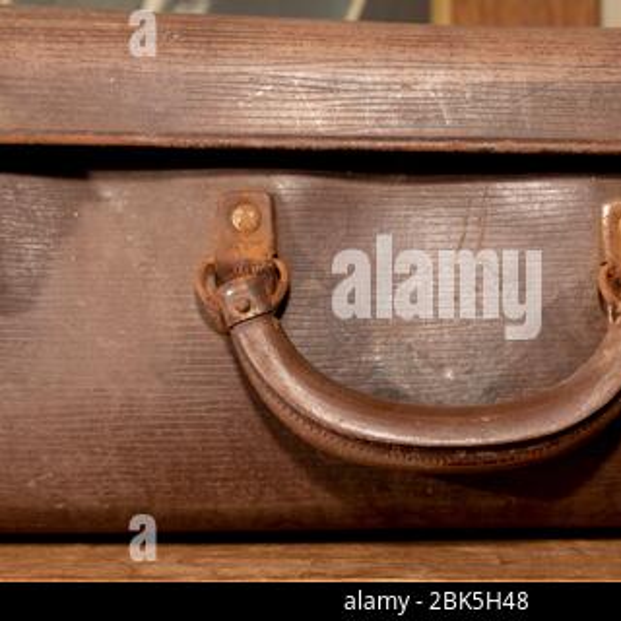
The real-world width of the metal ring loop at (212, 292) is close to 3.0 centimeters.
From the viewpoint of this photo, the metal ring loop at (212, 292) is 54.2 centimeters away.
